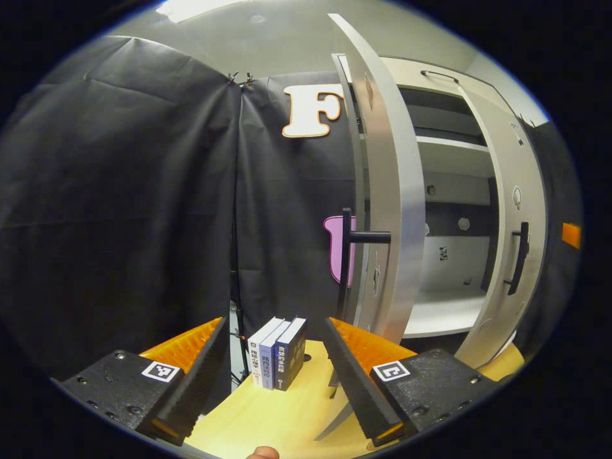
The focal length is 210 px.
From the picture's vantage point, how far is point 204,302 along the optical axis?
0.575 meters

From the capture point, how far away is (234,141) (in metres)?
0.657

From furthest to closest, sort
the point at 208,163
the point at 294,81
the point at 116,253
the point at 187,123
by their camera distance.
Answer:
the point at 294,81 > the point at 208,163 > the point at 187,123 > the point at 116,253

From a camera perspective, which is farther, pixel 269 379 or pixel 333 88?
pixel 333 88

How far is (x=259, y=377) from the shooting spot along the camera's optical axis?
1.613 ft

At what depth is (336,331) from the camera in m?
0.120

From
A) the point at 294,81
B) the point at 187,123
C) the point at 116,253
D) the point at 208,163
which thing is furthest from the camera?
the point at 294,81

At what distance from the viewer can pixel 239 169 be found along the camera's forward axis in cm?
68.7

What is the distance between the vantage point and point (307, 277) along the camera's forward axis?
0.748 metres

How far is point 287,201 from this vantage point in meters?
0.724

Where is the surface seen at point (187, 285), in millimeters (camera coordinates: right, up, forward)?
(-350, -195, 516)

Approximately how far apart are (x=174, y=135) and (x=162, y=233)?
30.1 centimetres

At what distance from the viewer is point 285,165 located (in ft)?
2.341

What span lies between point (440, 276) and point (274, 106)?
3.070 feet

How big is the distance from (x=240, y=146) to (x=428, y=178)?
66.8 centimetres

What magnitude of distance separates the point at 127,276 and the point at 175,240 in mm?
182

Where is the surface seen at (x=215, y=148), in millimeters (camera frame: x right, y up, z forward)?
(-290, 312, 580)

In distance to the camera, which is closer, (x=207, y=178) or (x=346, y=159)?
(x=207, y=178)

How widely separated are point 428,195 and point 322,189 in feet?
1.186

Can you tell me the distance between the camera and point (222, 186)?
2.044ft

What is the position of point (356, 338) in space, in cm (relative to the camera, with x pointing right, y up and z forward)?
(3.4, -7.6, 10.7)

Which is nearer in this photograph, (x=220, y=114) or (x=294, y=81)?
(x=220, y=114)

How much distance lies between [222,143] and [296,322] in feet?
2.339
